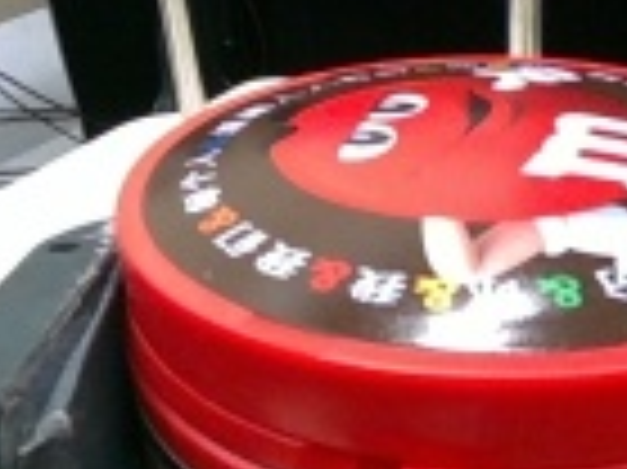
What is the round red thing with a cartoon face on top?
An M&M's candy container

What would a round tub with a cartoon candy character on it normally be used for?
It is normally used for storing sweets.

I'd like the distance from the camera to the red-lidded candy jar at (498, 344). Use metres.
0.065 m

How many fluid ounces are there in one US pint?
16 fluid ounces

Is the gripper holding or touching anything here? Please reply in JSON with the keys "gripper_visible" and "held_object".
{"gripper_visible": false, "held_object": null}

I'd like the distance from the camera to the spot at (354, 304). Use metres.
0.070 m

